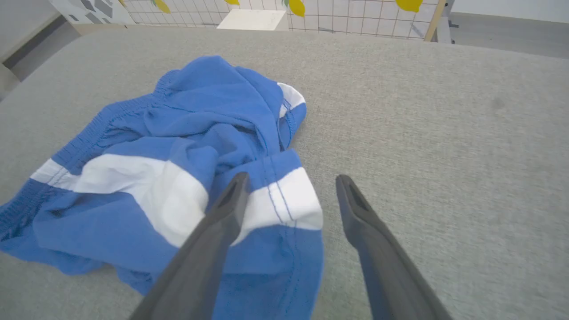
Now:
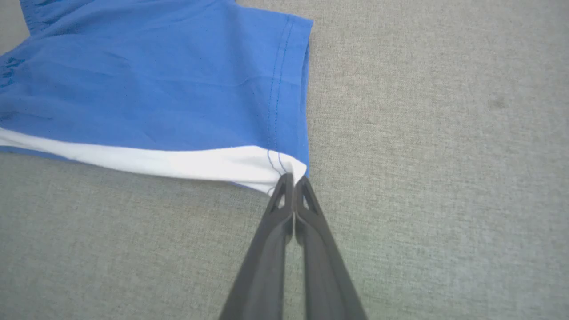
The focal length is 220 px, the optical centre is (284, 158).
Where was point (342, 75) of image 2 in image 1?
[500, 225]
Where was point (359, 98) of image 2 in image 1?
[526, 262]
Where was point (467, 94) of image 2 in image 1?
out of view
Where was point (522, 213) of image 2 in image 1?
out of view
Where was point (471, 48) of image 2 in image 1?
out of view
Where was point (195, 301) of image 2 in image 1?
out of view
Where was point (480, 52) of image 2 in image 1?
out of view
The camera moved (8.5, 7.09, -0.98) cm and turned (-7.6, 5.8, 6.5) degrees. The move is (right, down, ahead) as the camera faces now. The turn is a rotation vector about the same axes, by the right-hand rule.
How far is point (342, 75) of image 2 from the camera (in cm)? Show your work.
In image 1: (500, 225)
Lens distortion: too large to triangulate
Depth ≈ 16.5 cm
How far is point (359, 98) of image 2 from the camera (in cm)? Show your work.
In image 1: (526, 262)
Lens distortion: too large to triangulate
Depth ≈ 15.6 cm
